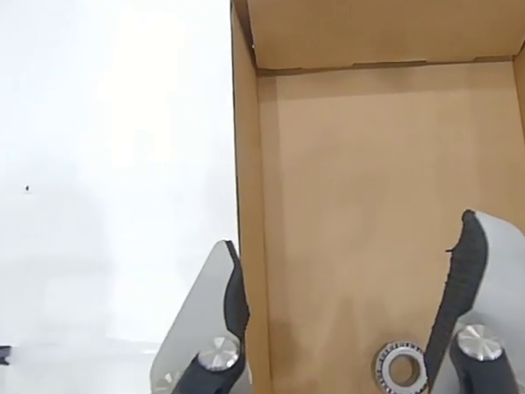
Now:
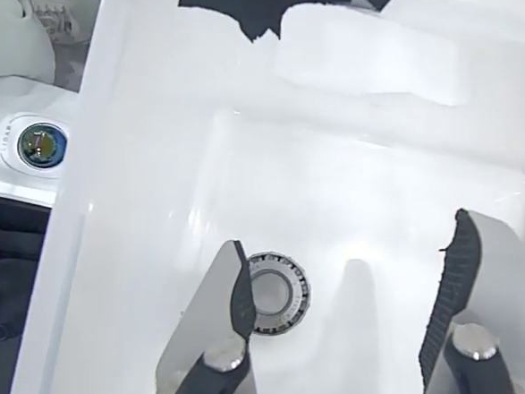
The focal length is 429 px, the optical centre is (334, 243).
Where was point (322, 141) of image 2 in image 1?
[83, 367]
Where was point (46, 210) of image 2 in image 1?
out of view
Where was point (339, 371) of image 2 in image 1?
out of view
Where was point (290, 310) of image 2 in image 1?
out of view
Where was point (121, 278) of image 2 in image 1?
out of view
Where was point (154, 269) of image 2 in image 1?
out of view
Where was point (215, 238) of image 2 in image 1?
out of view
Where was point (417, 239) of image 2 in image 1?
out of view
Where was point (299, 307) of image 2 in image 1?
out of view
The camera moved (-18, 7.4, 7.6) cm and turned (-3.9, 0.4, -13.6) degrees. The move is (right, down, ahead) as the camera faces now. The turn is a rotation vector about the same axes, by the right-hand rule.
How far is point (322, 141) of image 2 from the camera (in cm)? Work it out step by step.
Match in image 1: (83, 367)
Lens distortion: small
Corrected for the turn = (83, 367) rotated by (3.9, -0.4, 13.6) degrees = (64, 275)
Disparity in x = 64 - 322 = -258 px
Pixels from centre = 64 - 334 = -270 px
Depth = (focal length × move right - pixels from centre × move ahead) / disparity = (429 × (-18) - (-270) × 7.6) / (-258) = (-7722 - (-2052)) / (-258) = -5670 / (-258) = 22.0 cm
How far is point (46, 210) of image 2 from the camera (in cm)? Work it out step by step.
Match in image 1: out of view, so can't triangulate
Depth ≈ 43.3 cm
